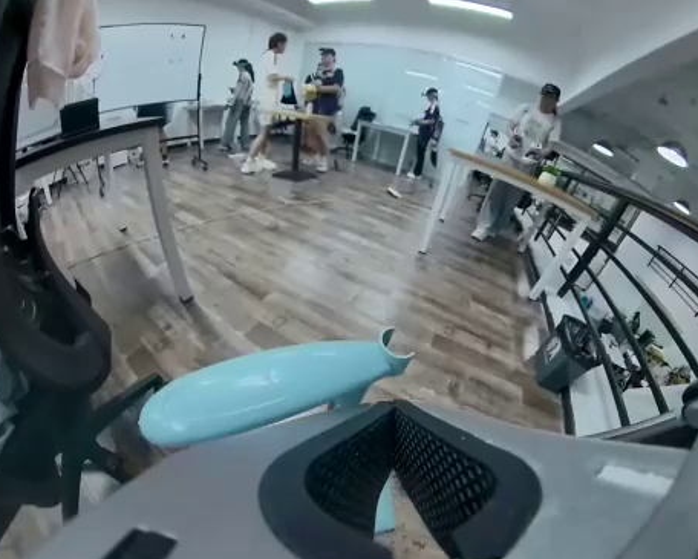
the surface at <395, 233> z-depth (meters):
1.83
3D distance between the surface at <485, 130> and the surface at <257, 187> (meters):
4.01
the surface at <384, 141> z-depth (meters):
4.34
lens-to-surface at <288, 170> distance (meters):
2.83
the surface at <257, 187> z distance from camera (meters):
2.24
